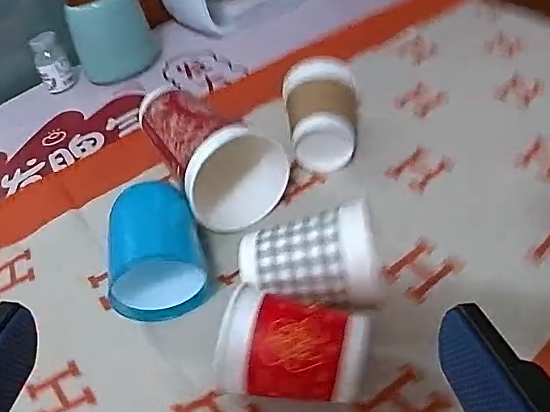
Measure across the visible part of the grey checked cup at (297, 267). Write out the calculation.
True span ≈ 9.2 cm
Edges: (241, 280), (376, 251)
Span in the image = √((376 − 241)² + (280 − 251)²) = 138 px
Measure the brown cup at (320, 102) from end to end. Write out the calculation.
True span ≈ 11.5 cm
Edges: (313, 58), (333, 172)
Span in the image = √((333 − 313)² + (172 − 58)²) = 116 px
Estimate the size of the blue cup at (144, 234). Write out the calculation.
True span ≈ 11.5 cm
Edges: (131, 184), (168, 319)
Span in the image = √((168 − 131)² + (319 − 184)²) = 140 px
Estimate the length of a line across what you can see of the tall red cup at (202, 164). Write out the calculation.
True span ≈ 7.3 cm
Edges: (185, 195), (229, 119)
Span in the image = √((229 − 185)² + (195 − 119)²) = 88 px
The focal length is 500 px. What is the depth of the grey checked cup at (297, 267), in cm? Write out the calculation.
Depth = focal length × true span / span in the image = 500 × 9.2 / 138 = 33.3 cm
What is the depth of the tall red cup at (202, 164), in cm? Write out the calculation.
Depth = focal length × true span / span in the image = 500 × 7.3 / 88 = 41.5 cm
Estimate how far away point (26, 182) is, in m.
0.571
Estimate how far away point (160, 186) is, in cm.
41.6
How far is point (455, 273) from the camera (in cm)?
34.4
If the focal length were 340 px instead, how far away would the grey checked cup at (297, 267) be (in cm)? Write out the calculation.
Depth = focal length × true span / span in the image = 340 × 9.2 / 138 = 22.7 cm
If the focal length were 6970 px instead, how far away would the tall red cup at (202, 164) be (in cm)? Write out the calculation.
Depth = focal length × true span / span in the image = 6970 × 7.3 / 88 = 578.2 cm
